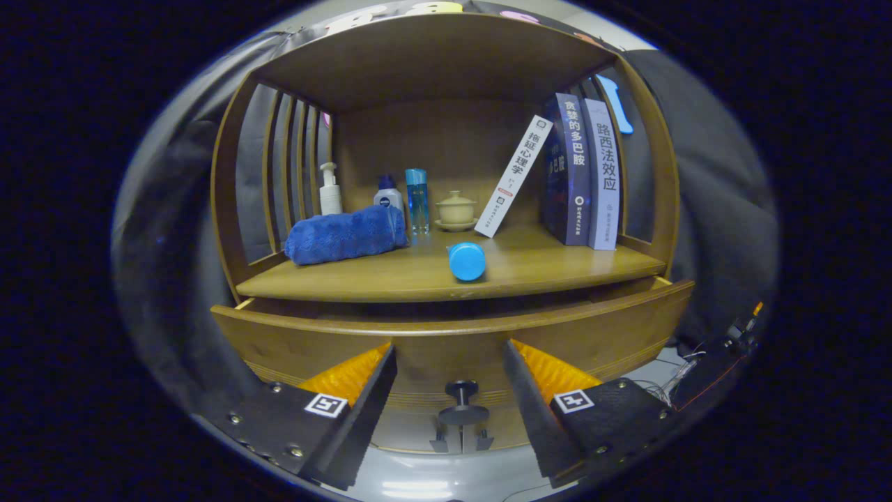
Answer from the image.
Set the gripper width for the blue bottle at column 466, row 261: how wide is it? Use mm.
It measures about 30 mm.
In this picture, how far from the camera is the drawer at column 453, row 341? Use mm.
Close to 141 mm.
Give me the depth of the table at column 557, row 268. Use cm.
Depth: 21.4 cm.
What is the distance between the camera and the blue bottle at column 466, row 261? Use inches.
Close to 7.4 in.
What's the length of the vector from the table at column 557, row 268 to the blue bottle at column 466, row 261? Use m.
It comes to 0.099 m.
